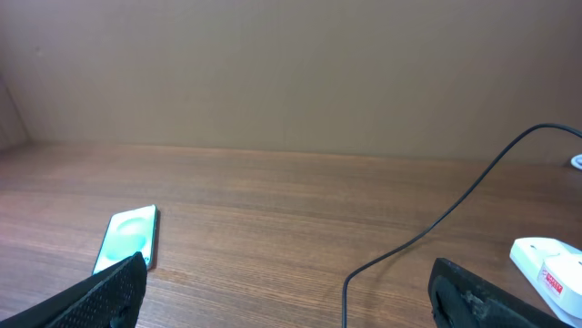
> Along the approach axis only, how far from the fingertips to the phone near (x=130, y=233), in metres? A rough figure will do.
0.26
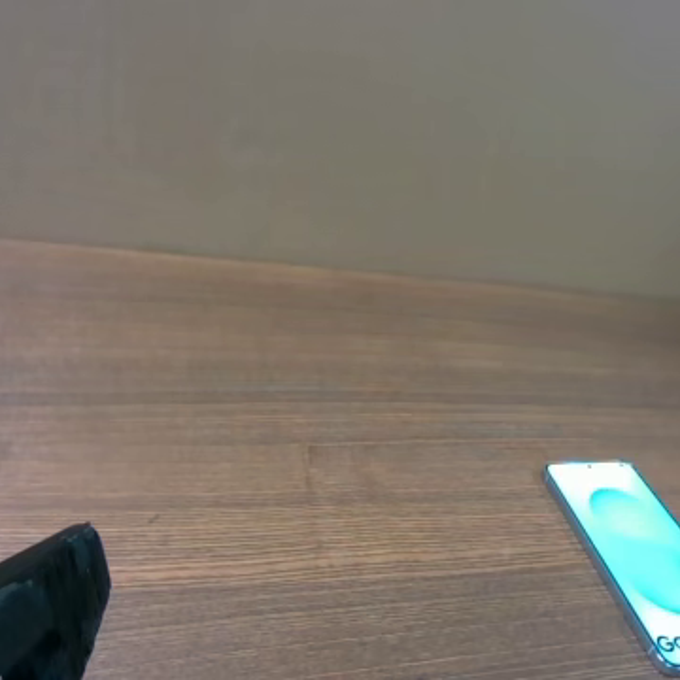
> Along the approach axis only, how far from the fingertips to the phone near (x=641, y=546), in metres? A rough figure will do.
0.20
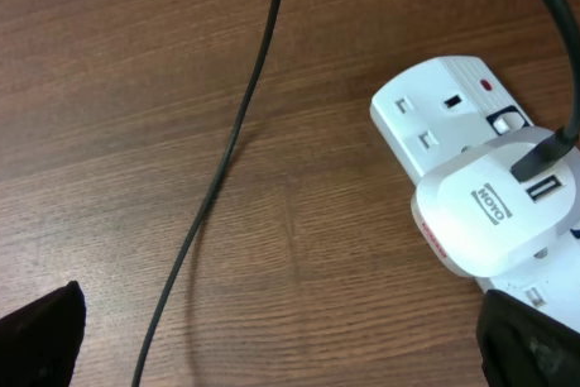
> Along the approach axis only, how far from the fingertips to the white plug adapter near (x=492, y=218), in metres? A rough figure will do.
0.07
